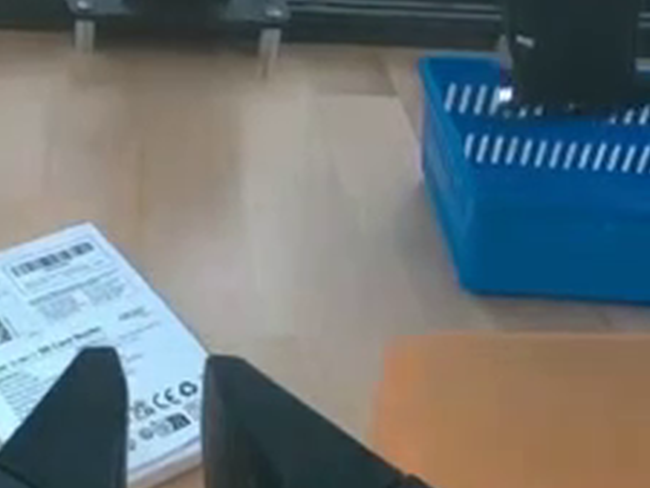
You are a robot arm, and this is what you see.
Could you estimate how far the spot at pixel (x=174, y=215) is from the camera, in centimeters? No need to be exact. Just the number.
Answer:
42
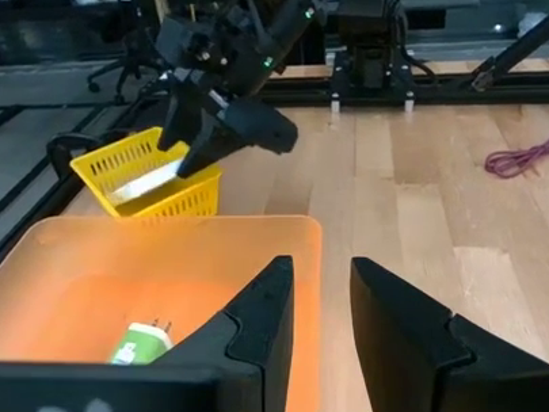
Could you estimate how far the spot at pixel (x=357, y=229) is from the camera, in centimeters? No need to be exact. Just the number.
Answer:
44
